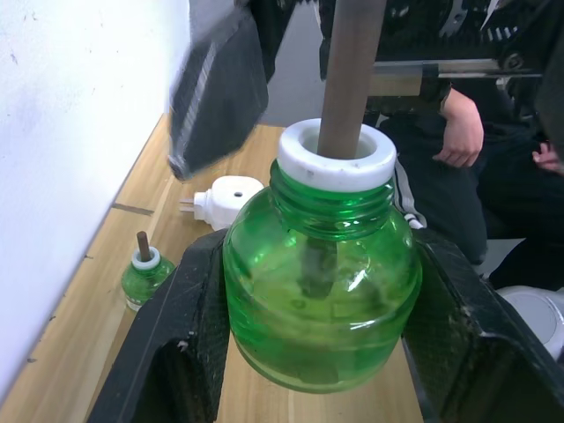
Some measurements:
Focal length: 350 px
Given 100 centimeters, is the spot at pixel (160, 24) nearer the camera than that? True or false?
true
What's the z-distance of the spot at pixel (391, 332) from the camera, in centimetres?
7.1
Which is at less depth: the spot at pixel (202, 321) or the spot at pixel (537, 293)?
spot at pixel (202, 321)
